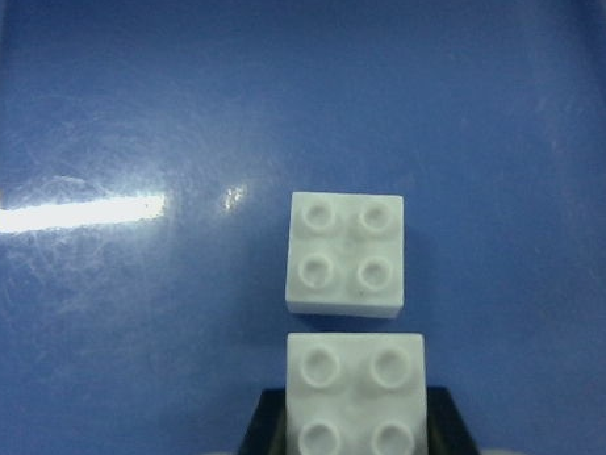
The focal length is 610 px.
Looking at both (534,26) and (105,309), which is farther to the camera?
(534,26)

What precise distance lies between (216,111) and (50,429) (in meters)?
0.110

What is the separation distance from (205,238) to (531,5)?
14.0cm

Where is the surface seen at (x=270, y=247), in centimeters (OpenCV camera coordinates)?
(-1.0, 0.6, 19.0)

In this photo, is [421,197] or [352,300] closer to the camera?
[352,300]

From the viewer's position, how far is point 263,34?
0.702ft

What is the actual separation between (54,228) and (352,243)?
0.097 m

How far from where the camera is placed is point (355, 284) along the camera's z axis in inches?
6.44

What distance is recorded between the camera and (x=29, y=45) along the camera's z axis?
218mm

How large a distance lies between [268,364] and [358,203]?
54 millimetres

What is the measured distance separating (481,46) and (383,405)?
0.132 meters

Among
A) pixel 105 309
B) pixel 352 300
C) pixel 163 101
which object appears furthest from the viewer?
pixel 163 101

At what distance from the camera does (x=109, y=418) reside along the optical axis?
176mm

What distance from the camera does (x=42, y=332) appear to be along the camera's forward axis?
18.5 centimetres

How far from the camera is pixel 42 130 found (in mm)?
207

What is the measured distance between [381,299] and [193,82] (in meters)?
0.103

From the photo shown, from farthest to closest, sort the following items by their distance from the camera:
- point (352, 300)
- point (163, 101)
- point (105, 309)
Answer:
point (163, 101) → point (105, 309) → point (352, 300)

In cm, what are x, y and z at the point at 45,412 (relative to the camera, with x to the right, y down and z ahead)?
(-7.4, 5.3, 17.8)

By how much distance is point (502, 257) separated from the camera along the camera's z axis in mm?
184

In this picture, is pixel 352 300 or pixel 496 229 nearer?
pixel 352 300

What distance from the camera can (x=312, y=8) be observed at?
216 millimetres

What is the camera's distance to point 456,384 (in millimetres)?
174

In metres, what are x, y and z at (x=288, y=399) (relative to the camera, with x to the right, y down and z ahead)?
(-0.003, 0.039, 0.140)
